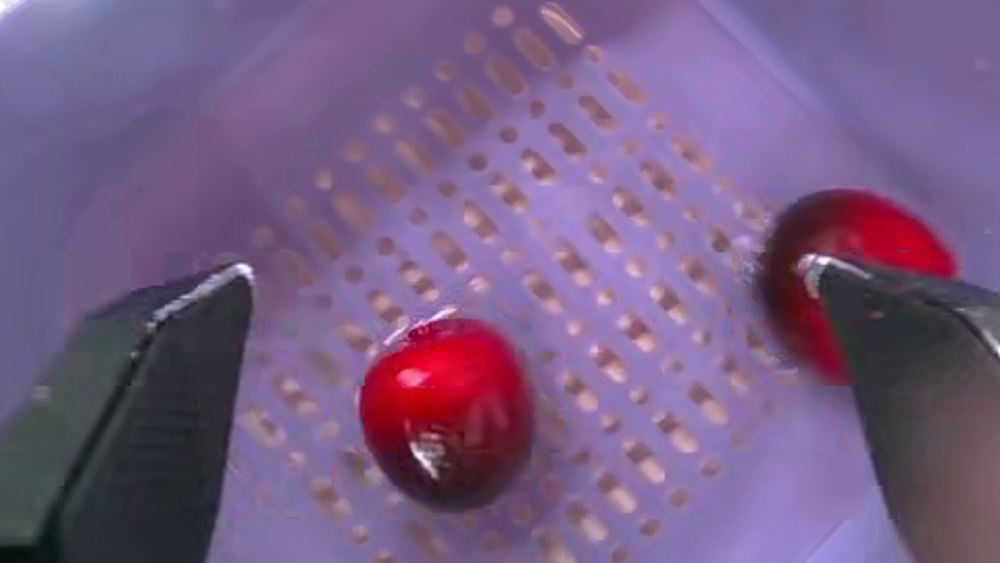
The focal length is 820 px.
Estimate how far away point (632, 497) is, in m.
0.145
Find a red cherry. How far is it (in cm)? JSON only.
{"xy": [444, 401], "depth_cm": 13.4}
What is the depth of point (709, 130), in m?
0.151
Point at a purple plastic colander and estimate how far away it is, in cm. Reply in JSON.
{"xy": [494, 26], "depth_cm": 15.5}
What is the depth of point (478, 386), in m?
0.135
